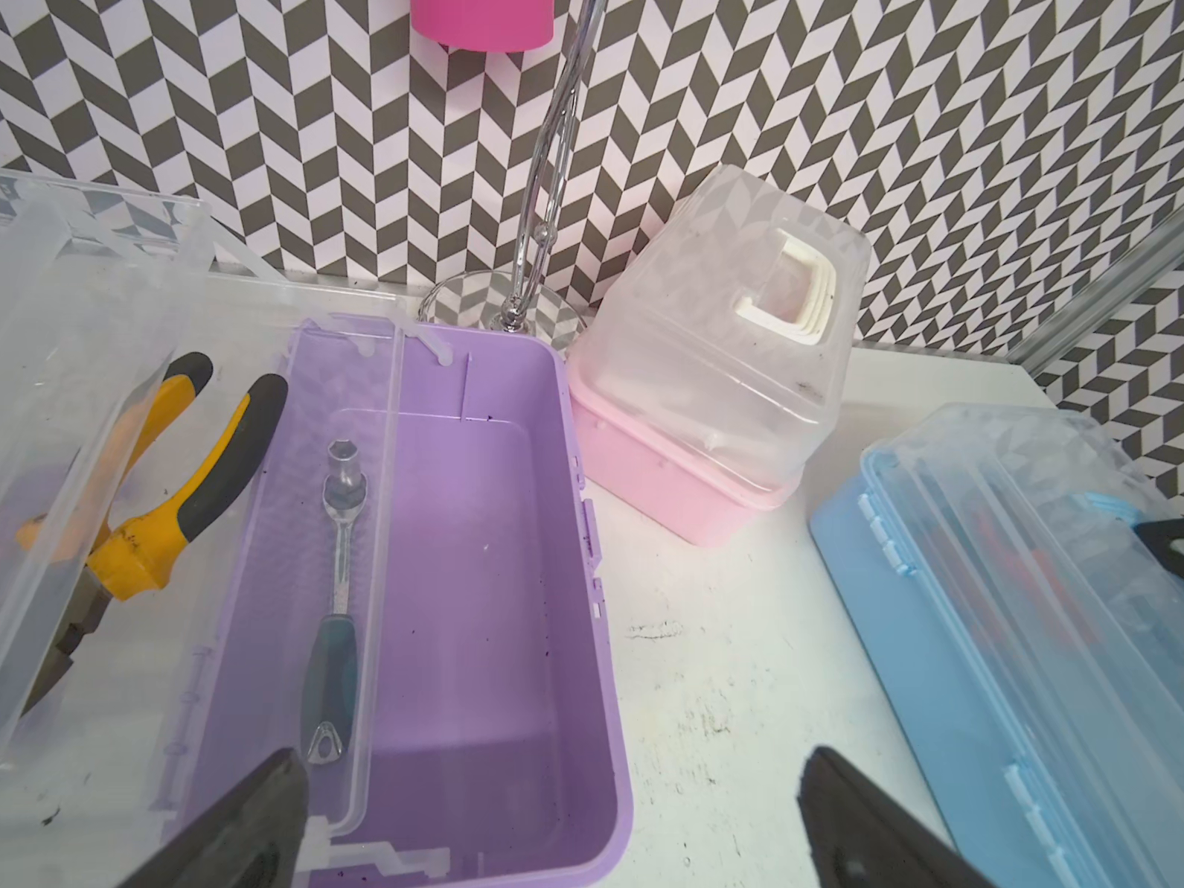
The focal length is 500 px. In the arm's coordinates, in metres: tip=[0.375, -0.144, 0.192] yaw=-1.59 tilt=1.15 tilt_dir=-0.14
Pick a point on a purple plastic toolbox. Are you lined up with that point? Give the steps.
Purple plastic toolbox: at (496, 798)
Going straight down, the gripper lands at: (428, 832)
Gap right in the picture ~ 0.033 m
Gap up in the picture ~ 0.014 m
Picture right, in the arm's axes = (cos(yaw), sin(yaw)) = (cos(-1.59), sin(-1.59)) = (-0.019, -1.000)
Picture up, in the arm's axes = (-sin(yaw), cos(yaw)) = (1.000, -0.019)
Move = gap right * picture right + gap up * picture up = 0.033 * (-0.019, -1.000) + 0.014 * (1.000, -0.019) = (0.013, -0.033) m
Goal = tip + move = (0.375, -0.144) + (0.013, -0.033) = (0.388, -0.177) m
Length of the move = sqrt(0.013**2 + (-0.033)**2) = 0.035 m
Lined up (within 0.02 m)? 0.035 >= 0.02, so no
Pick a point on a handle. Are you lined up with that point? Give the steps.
Handle: at (134, 560)
Going straight down, the gripper lands at: (428, 832)
Gap right in the picture ~ -0.119 m
Gap up in the picture ~ 0.067 m
Picture right, in the arm's axes = (cos(yaw), sin(yaw)) = (cos(-1.59), sin(-1.59)) = (-0.019, -1.000)
Picture up, in the arm's axes = (-sin(yaw), cos(yaw)) = (1.000, -0.019)
Move = gap right * picture right + gap up * picture up = -0.119 * (-0.019, -1.000) + 0.067 * (1.000, -0.019) = (0.069, 0.118) m
Goal = tip + move = (0.375, -0.144) + (0.069, 0.118) = (0.444, -0.026) m
Length of the move = sqrt(0.069**2 + 0.118**2) = 0.137 m
Lined up (within 0.02 m)? 0.137 >= 0.02, so no
